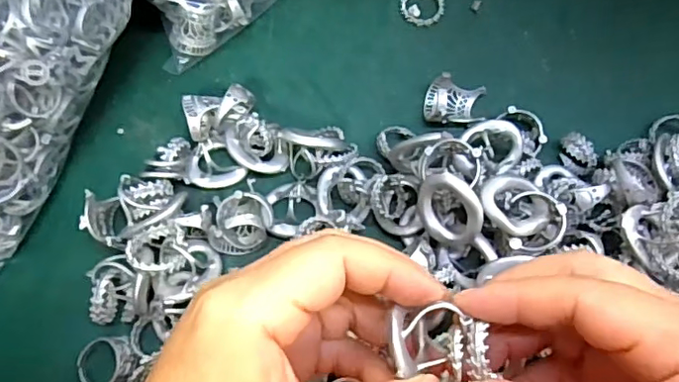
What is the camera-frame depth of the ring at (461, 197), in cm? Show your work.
Edge pixels: (449, 172), (449, 244)
Actual size across the line of sight ≈ 3.2 cm
Size in pixels = 244 − 172 = 72 px
Focal length ≈ 570 px
Distance = focal length × actual size / size in pixels = 570 × 3.2 / 72 = 25.3 cm
